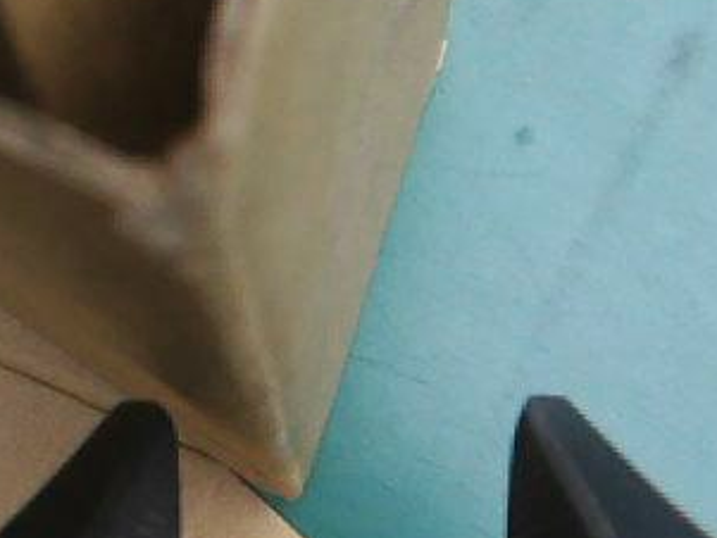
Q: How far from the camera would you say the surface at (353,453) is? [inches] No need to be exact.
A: The surface at (353,453) sits about 9 in away.
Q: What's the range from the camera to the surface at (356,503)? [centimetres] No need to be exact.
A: Close to 22 cm.
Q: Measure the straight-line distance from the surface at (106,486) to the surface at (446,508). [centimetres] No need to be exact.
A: Best guess: 13 cm.
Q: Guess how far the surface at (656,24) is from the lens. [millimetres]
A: Looks like 242 mm.
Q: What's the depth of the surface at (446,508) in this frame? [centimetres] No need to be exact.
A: About 22 cm.
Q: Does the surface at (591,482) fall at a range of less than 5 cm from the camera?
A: no
